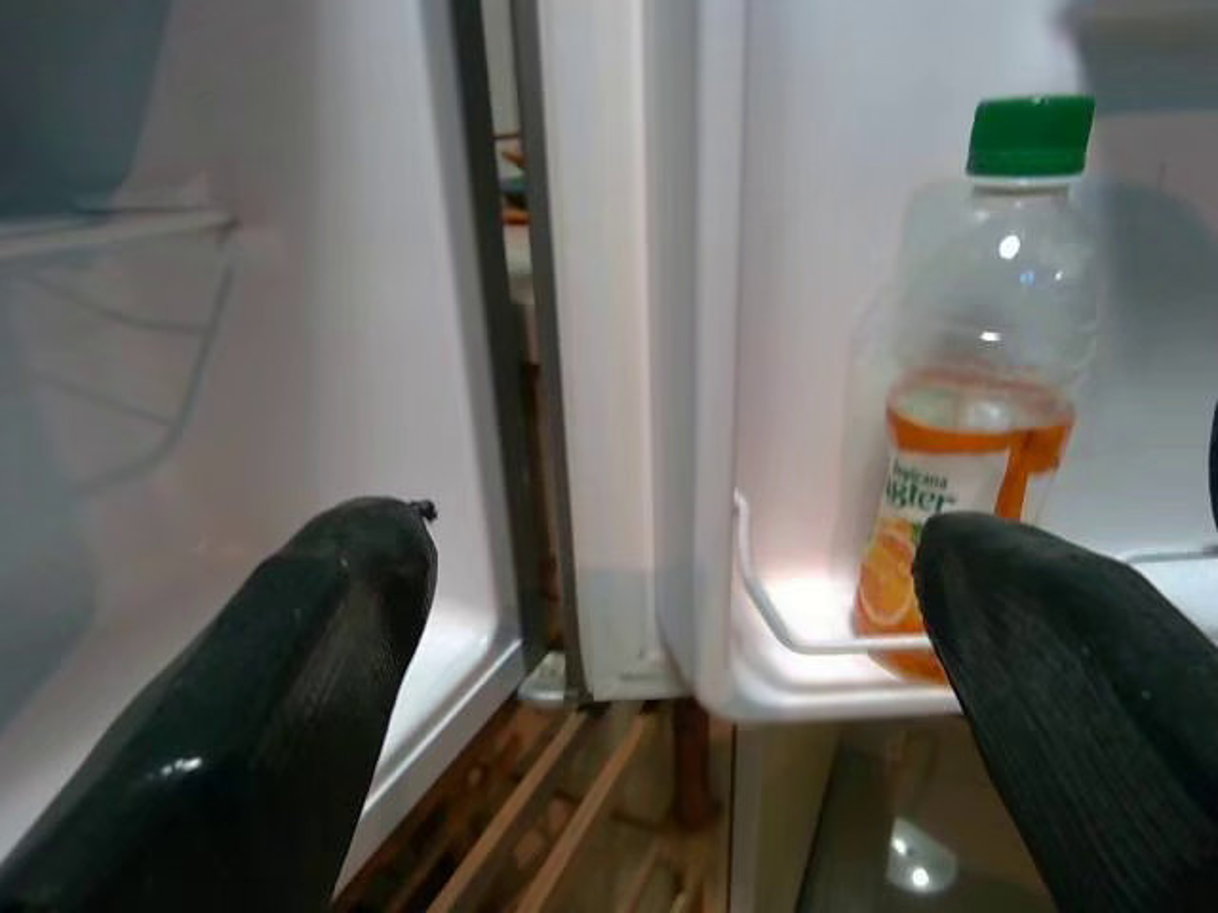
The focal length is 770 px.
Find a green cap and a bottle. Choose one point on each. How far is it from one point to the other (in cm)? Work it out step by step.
Green cap: pixel (1024, 137), depth ≈ 20.2 cm
Bottle: pixel (996, 322), depth ≈ 22.6 cm
Offset across the image ≈ 4.5 cm
Depth offset = 22.6 − 20.2 = 2.4 cm
Distance = √(offset across the image² + depth offset²) = √(4.5² + 2.4²) = 5.1 cm
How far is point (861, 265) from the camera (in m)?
0.260
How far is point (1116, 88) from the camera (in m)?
0.246
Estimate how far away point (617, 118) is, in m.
0.233
